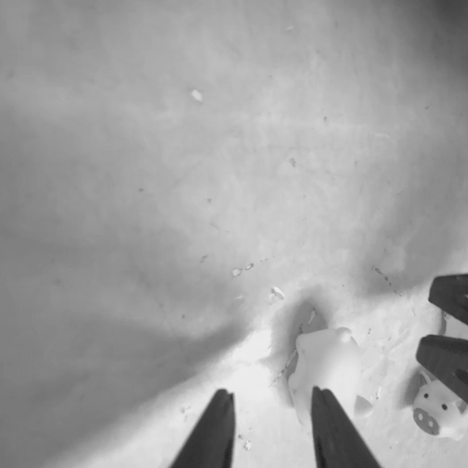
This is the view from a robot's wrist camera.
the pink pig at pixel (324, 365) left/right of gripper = right
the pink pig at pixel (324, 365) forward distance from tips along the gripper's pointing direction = 0.014 metres
